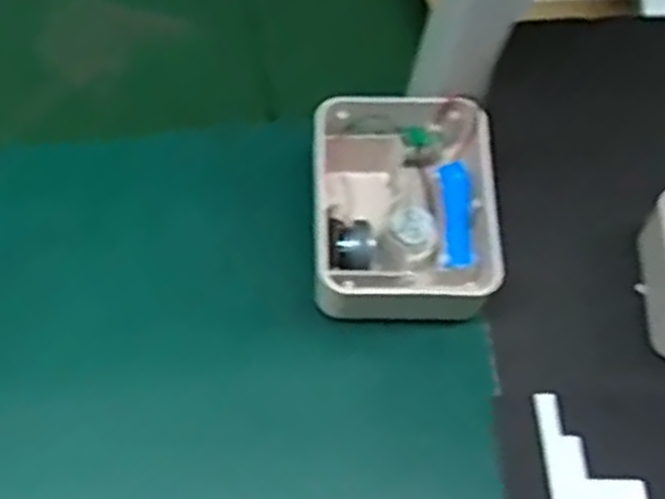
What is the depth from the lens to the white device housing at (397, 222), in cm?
46.9
